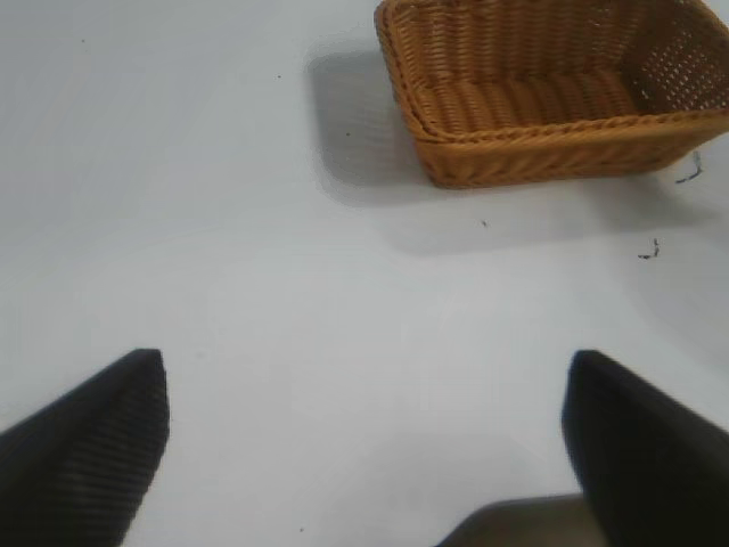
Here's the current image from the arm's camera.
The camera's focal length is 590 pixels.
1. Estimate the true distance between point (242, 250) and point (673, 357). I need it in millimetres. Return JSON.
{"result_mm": 306}
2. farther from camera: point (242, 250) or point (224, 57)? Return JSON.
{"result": "point (224, 57)"}
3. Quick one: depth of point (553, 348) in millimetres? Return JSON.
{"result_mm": 389}
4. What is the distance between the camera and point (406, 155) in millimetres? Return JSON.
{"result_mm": 497}
